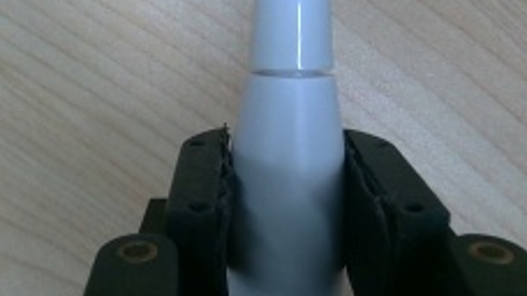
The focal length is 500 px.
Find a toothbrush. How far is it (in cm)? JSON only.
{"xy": [285, 248], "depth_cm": 9.0}
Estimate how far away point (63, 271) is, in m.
0.132
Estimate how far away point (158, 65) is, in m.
0.129
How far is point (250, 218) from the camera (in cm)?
9.1
